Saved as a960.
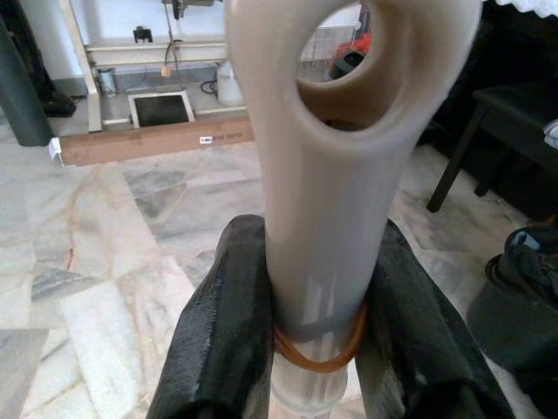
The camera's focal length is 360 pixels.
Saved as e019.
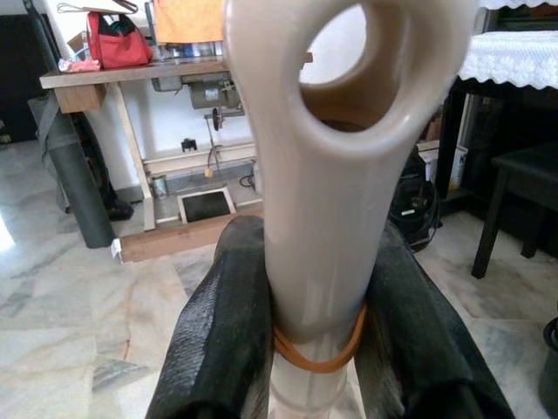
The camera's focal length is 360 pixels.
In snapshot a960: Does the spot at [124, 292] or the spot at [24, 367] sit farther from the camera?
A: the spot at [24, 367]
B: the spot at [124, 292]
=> B
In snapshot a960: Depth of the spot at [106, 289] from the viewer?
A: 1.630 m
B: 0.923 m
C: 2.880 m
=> B
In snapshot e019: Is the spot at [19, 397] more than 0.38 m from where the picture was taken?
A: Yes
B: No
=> A
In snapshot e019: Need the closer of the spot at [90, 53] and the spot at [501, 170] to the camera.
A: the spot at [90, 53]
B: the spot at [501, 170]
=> B
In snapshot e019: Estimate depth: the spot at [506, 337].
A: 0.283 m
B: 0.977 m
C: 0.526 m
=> B
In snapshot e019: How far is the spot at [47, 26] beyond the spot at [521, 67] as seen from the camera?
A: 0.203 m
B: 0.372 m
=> B
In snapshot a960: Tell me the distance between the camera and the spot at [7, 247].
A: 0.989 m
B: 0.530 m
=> A
